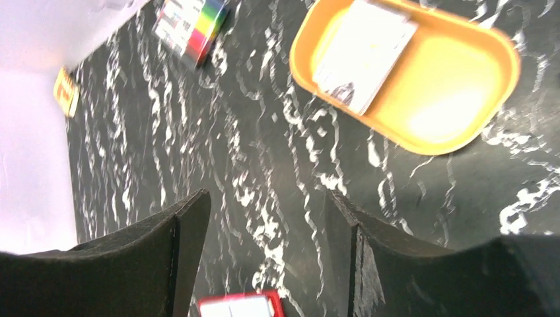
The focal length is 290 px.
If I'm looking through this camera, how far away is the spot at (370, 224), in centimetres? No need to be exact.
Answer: 9 cm
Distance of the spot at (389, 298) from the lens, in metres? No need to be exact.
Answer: 0.06 m
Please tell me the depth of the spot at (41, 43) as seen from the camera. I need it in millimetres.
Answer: 613 mm
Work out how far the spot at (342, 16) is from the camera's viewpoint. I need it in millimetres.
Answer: 290 mm
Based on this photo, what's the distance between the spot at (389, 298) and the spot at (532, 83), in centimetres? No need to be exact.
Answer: 25 cm
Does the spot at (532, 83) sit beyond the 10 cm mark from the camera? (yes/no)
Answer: yes
